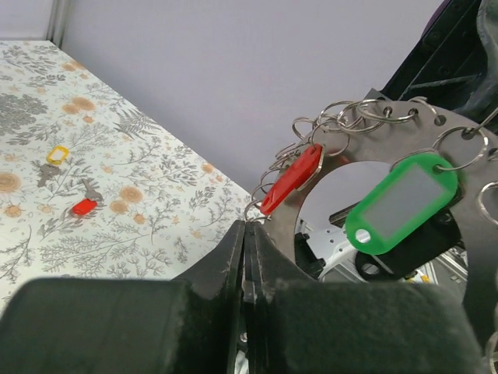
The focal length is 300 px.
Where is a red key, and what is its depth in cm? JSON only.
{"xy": [85, 206], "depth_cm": 47.1}
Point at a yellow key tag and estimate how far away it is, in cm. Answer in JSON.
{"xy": [57, 155], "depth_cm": 51.3}
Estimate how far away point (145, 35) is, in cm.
71.7
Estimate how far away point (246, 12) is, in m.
0.632
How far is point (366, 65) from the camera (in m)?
0.602
